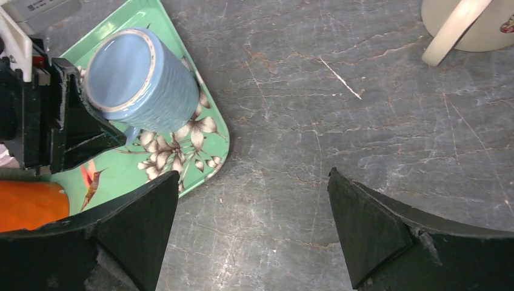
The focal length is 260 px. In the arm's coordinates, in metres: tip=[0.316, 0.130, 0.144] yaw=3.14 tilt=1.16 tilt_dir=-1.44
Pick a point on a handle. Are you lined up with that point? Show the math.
Handle: at (448, 33)
Going straight down, the gripper lands at: (293, 193)
Offset right in the image ≈ 0.130 m
Offset up in the image ≈ 0.102 m
Image right, in the arm's axes = (cos(yaw), sin(yaw)) = (cos(3.14), sin(3.14)) = (-1.000, 0.002)
Image up, in the arm's axes = (-sin(yaw), cos(yaw)) = (-0.002, -1.000)
Move = offset right × image right + offset up × image up = 0.130 × (-1.000, 0.002) + 0.102 × (-0.002, -1.000) = (-0.130, -0.102) m
Target = tip + move = (0.316, 0.130) + (-0.130, -0.102) = (0.186, 0.028) m
Distance to move = √((-0.130)² + (-0.102)²) = 0.165 m
Lined up (within 0.02 m)? 0.165 ≥ 0.02, so no
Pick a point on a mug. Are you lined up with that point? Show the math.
Mug: at (140, 82)
Going straight down, the gripper lands at: (293, 193)
Offset right in the image ≈ -0.127 m
Offset up in the image ≈ 0.102 m
Image right, in the arm's axes = (cos(yaw), sin(yaw)) = (cos(3.14), sin(3.14)) = (-1.000, 0.002)
Image up, in the arm's axes = (-sin(yaw), cos(yaw)) = (-0.002, -1.000)
Move = offset right × image right + offset up × image up = -0.127 × (-1.000, 0.002) + 0.102 × (-0.002, -1.000) = (0.127, -0.102) m
Target = tip + move = (0.316, 0.130) + (0.127, -0.102) = (0.443, 0.028) m
Distance to move = √(0.127² + (-0.102)²) = 0.163 m
Lined up (within 0.02 m)? 0.163 ≥ 0.02, so no
